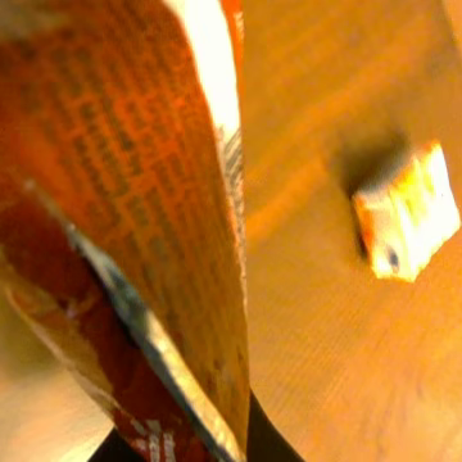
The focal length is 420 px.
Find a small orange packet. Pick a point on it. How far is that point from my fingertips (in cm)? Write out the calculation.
Where the fingertips would meet: at (180, 382), depth ≈ 9.5 cm
Small orange packet: at (404, 211), depth ≈ 23.7 cm
Forward = object depth - fingertip depth = 23.7 - 9.5 = 14.2 cm
Right of the fingertips ≈ 12.8 cm
Down from the fingertips ≈ -4.5 cm
Distance = √(forward² + right² + down²) = √(14.2² + 12.8² + (-4.5)²) = 19.6 cm
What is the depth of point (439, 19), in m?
0.304
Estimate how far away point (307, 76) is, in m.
0.238
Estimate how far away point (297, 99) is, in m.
0.234
